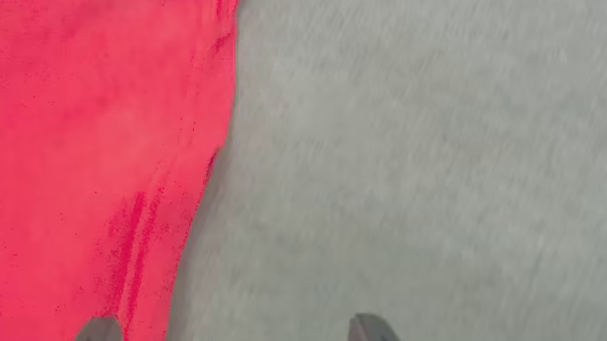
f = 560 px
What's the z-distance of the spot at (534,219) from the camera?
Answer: 21.3 centimeters
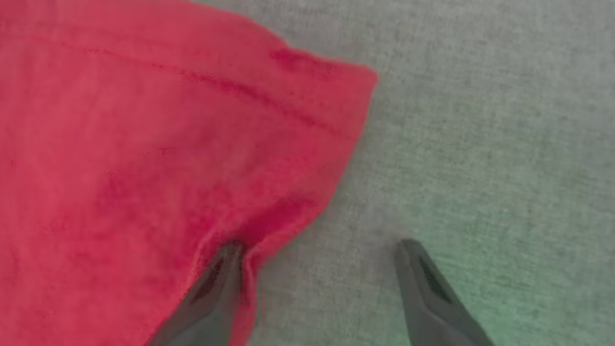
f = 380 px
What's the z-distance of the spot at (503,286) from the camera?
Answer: 12.0 centimeters
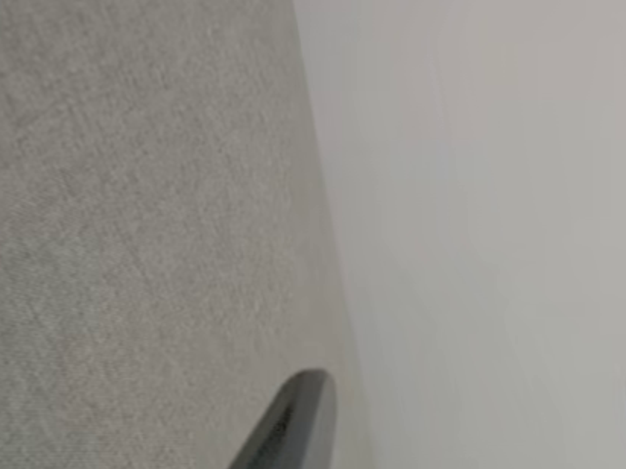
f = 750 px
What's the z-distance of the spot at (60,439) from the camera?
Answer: 20.0 centimeters
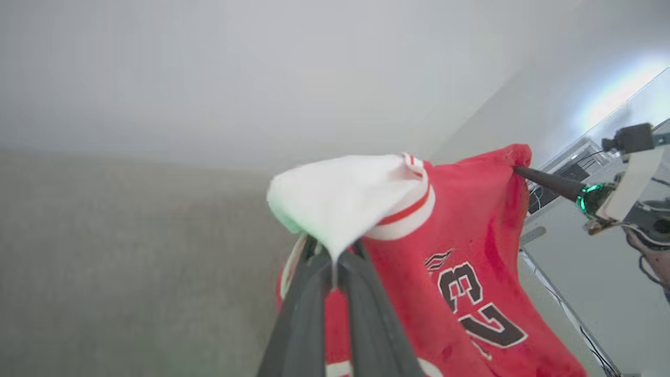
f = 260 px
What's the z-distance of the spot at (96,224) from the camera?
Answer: 20.8 centimeters
